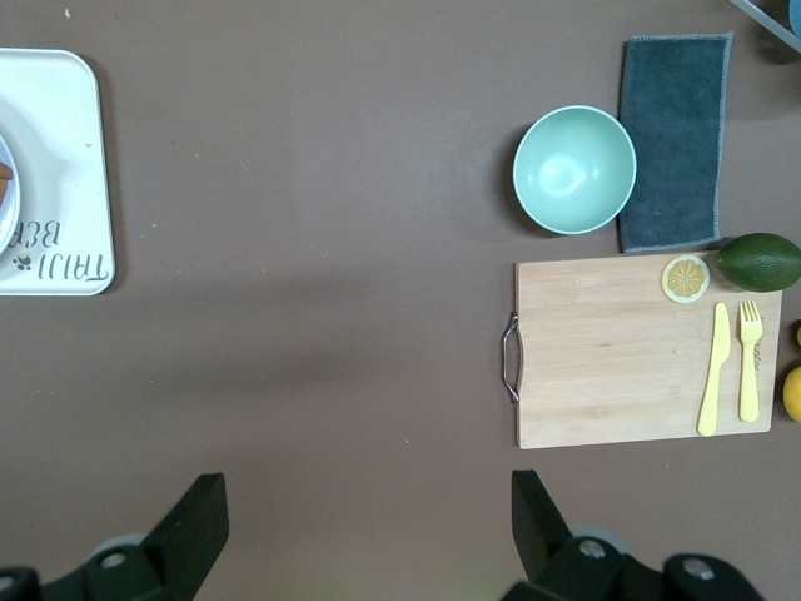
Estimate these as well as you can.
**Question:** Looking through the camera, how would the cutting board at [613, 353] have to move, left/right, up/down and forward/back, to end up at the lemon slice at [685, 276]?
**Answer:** 3.1 inches right, 3.7 inches up and 0.7 inches back.

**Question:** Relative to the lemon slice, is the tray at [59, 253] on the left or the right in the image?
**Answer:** Left.

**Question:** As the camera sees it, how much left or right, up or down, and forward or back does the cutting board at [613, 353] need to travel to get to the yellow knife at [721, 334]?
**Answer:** 5.2 inches right, 0.9 inches up and 0.0 inches back.

